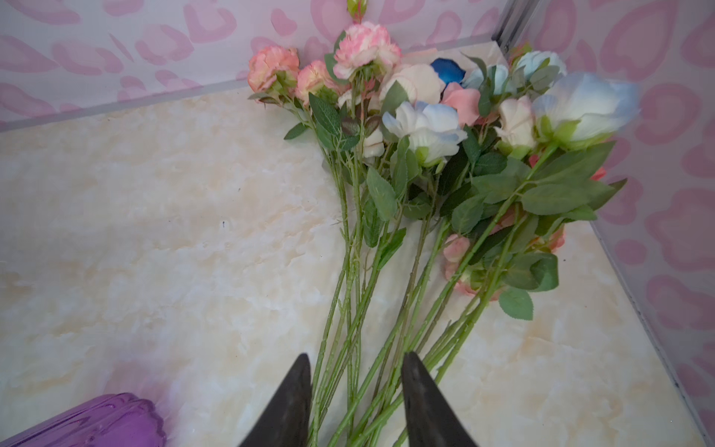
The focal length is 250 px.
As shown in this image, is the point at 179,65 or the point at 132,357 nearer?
the point at 132,357

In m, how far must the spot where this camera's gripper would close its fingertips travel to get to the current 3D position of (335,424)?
0.22

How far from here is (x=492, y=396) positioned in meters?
0.26

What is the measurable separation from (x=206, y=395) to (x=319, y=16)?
0.48m

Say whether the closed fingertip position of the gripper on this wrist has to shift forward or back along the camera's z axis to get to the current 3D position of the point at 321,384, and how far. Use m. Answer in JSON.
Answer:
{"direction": "forward", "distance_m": 0.146}

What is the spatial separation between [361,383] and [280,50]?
390mm

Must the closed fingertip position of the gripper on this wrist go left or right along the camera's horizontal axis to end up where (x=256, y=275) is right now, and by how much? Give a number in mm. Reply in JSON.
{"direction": "left", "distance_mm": 118}

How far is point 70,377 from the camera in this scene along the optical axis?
0.27 metres

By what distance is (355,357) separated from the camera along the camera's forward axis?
26.5 centimetres

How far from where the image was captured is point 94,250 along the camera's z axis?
1.040 feet

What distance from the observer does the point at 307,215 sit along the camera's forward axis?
1.075 feet

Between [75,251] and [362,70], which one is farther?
[75,251]

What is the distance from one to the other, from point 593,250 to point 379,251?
0.27 metres

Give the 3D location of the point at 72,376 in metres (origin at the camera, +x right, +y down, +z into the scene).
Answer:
(-0.309, 0.155, 0.273)

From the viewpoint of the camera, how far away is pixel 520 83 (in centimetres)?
31.5

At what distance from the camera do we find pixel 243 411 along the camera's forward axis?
0.26 m

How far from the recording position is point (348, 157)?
0.29 m

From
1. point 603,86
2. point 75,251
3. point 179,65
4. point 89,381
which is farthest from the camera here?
point 179,65

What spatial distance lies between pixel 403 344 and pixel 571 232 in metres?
0.26

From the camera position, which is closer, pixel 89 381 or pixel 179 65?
pixel 89 381

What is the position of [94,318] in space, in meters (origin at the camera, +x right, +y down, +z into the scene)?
(-0.305, 0.102, 0.291)

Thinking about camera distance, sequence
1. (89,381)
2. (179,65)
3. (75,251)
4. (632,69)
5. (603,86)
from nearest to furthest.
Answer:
(603,86), (89,381), (632,69), (75,251), (179,65)

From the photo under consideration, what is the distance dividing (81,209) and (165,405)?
0.883 ft

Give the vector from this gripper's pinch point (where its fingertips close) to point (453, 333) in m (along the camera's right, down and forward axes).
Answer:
(0.100, 0.052, 0.157)

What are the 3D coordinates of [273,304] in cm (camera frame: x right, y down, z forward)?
(-9.5, 8.8, 29.3)

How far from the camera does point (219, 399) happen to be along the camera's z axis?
10.37 inches

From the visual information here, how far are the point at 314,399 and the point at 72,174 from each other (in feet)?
1.44
